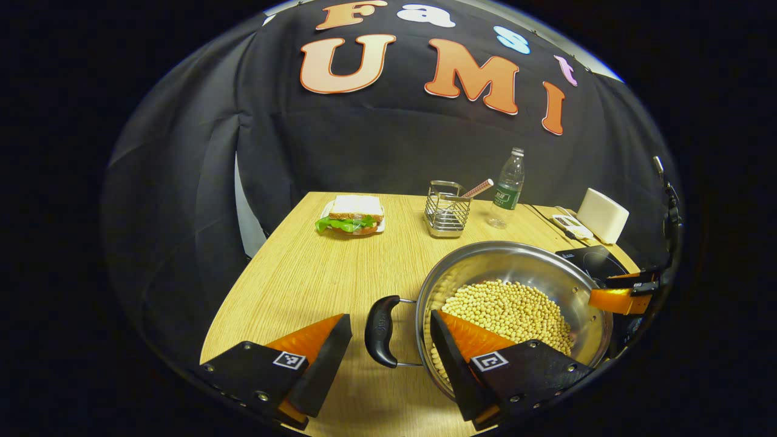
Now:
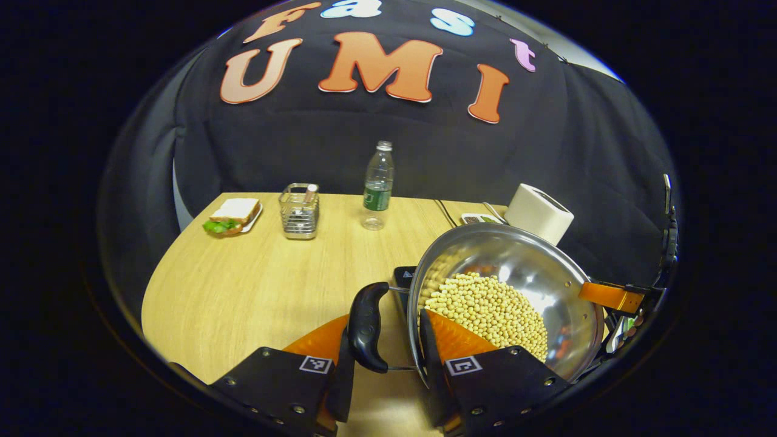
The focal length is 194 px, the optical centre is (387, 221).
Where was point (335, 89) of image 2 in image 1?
[441, 93]
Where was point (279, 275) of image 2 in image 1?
hidden
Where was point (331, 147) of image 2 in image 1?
[435, 149]
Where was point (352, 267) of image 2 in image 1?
hidden
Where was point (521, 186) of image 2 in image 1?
[588, 189]
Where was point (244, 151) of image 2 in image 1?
[332, 147]
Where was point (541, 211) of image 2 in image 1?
[608, 211]
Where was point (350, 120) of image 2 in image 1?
[454, 125]
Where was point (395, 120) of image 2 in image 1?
[490, 128]
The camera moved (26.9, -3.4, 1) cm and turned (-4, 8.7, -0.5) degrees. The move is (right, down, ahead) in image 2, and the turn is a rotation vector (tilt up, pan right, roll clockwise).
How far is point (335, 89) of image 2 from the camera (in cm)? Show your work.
Same point in image 1: (441, 93)
Lens distortion: too large to triangulate
Depth ≈ 47.4 cm
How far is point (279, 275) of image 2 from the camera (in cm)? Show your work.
Same point in image 1: hidden, so can't triangulate
Depth ≈ 31.4 cm
